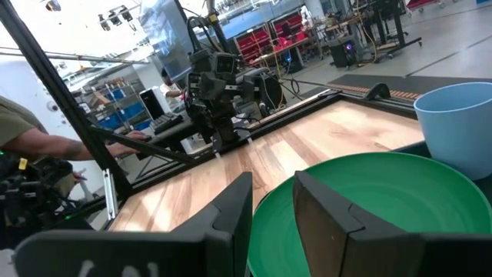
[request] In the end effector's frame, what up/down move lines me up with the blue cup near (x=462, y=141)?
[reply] 4.2 cm down
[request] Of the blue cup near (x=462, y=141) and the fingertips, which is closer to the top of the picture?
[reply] the blue cup near (x=462, y=141)
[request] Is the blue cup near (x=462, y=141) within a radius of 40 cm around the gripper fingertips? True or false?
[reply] true
